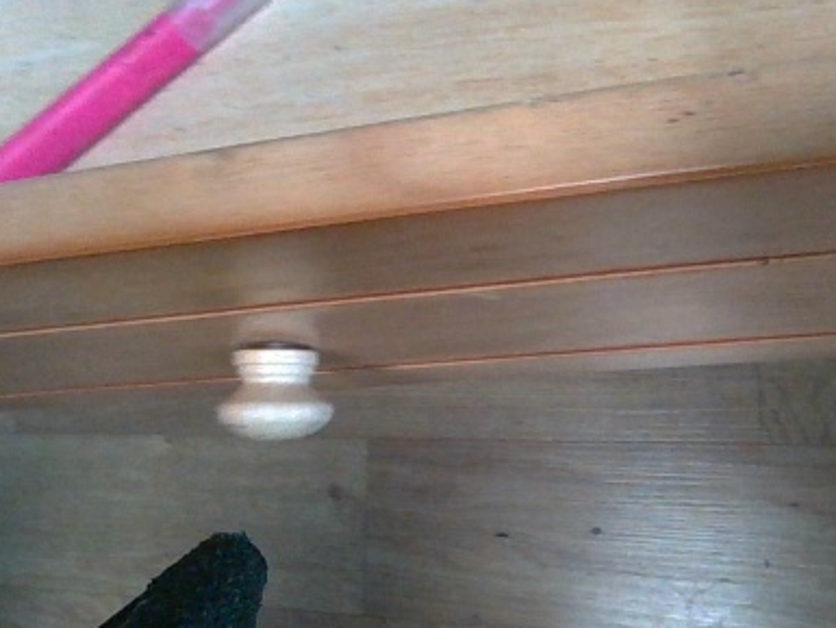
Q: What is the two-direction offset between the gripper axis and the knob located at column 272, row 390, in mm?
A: It's 62 mm to the left and 33 mm down.
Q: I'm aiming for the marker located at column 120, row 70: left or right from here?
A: My answer: left.
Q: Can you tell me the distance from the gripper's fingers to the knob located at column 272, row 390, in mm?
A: Roughly 115 mm.
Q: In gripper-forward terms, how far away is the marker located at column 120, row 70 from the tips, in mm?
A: Still 189 mm.
